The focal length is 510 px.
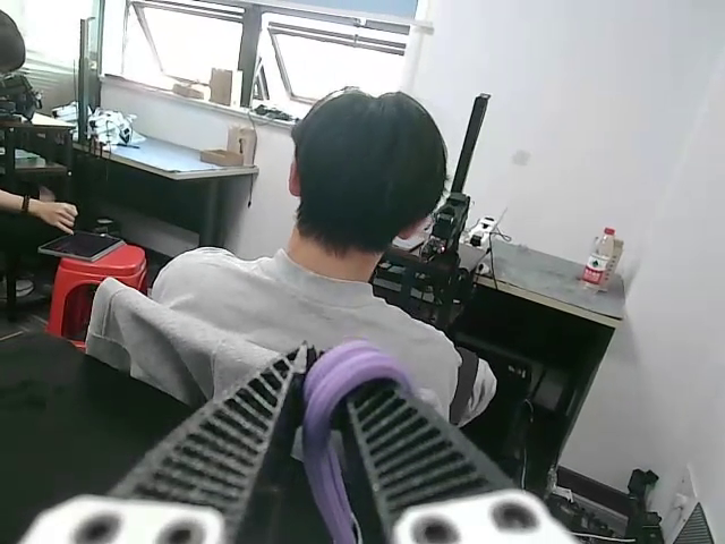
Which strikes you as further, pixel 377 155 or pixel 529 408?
pixel 529 408

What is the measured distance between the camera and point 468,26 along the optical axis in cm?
210.4

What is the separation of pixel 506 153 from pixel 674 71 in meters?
0.631

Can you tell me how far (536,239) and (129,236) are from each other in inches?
89.09

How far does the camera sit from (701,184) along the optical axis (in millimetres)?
1729

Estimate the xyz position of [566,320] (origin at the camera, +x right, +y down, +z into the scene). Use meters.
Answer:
(0.773, 0.194, 1.885)

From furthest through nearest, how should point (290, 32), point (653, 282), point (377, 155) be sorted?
point (290, 32), point (653, 282), point (377, 155)

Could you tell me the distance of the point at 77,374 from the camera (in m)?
0.706

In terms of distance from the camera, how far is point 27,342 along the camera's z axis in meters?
0.750

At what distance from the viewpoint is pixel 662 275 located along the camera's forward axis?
181.0cm

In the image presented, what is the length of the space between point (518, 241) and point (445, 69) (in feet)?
2.581

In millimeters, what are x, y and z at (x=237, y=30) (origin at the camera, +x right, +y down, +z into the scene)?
(-619, -1242, 2703)

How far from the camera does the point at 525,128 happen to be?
6.822 ft

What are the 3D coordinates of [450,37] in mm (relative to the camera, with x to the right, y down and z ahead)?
(393, -951, 2140)

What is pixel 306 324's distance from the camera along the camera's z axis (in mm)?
656

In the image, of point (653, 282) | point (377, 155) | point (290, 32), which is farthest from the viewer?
point (290, 32)

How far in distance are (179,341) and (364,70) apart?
6.983 feet

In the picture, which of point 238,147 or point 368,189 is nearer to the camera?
point 368,189

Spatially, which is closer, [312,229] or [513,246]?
[312,229]

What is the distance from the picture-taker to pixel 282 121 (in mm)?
2646

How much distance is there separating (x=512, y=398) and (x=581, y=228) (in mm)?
743

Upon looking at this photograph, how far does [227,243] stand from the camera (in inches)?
115.78

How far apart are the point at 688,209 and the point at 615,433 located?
82.3 centimetres
